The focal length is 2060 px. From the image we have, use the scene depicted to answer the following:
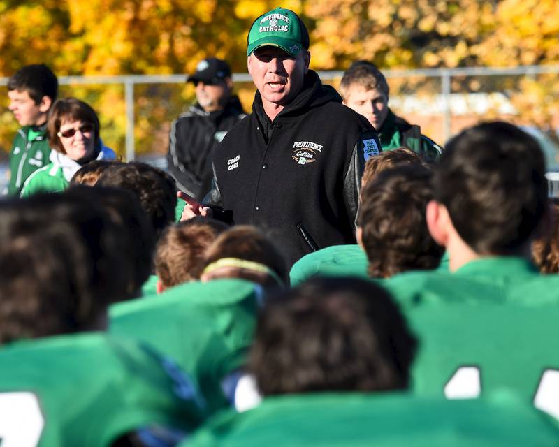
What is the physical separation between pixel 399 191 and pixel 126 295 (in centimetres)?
95

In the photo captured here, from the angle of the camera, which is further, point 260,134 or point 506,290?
point 260,134

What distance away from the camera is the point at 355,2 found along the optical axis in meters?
33.5

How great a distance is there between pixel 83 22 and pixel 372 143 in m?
21.4

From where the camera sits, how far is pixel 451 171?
527 cm

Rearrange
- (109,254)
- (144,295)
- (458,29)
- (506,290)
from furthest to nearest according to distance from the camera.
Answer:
(458,29)
(144,295)
(506,290)
(109,254)

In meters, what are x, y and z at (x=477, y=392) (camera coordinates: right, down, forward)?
(0.46, 0.39, 4.80)

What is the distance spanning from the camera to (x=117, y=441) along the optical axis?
3.80m

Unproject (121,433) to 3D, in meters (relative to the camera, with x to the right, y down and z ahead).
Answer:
(-0.29, 0.38, 3.75)

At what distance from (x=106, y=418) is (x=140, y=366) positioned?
5.4 inches

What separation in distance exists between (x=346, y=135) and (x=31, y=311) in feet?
19.7

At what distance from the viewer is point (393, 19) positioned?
1345 inches

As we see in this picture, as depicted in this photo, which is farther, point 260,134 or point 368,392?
point 260,134

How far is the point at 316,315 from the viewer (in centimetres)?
359

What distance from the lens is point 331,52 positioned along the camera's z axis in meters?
31.8

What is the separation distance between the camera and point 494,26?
32.4 meters

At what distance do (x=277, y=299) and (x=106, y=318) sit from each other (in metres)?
0.62

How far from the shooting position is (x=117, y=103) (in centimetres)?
2781

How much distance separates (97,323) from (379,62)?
29610mm

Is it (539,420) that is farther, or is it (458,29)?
(458,29)

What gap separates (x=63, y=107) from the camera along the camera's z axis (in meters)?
12.0

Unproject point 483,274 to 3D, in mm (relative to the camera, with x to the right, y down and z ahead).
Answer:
(510, 129, 5152)

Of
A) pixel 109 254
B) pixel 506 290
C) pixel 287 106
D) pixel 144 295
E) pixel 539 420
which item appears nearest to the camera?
pixel 539 420
